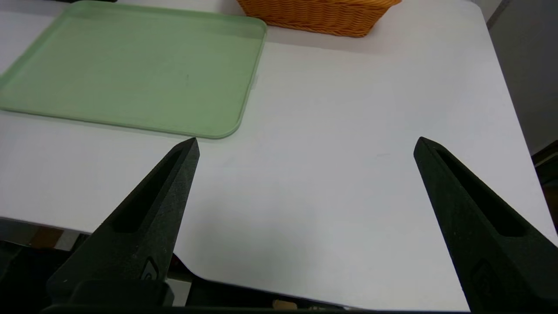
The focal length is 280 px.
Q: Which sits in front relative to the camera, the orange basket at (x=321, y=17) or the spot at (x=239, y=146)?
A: The spot at (x=239, y=146) is closer.
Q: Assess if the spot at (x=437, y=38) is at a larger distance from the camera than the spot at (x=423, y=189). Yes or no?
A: Yes.
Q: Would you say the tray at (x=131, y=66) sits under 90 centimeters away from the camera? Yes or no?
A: Yes.
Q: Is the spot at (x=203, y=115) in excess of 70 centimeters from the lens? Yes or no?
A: No.
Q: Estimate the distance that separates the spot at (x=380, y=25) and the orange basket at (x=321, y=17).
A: About 12.8 centimeters apart.
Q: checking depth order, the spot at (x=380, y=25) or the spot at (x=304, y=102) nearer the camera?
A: The spot at (x=304, y=102) sits closer.
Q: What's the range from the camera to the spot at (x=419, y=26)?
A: I'd estimate 52.3 centimeters.
